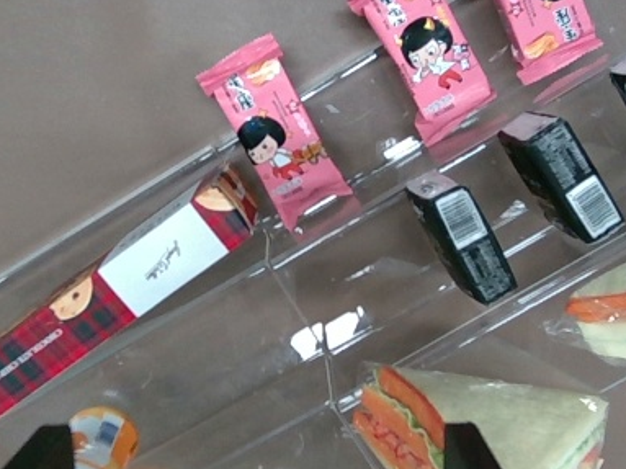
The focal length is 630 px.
Is the black box at (549,159) narrower than a width of 2 inches? Answer yes or no.
yes
To get to the black box at (549,159), what vertical direction in the photo does the sandwich at (543,433) need to move in?
up
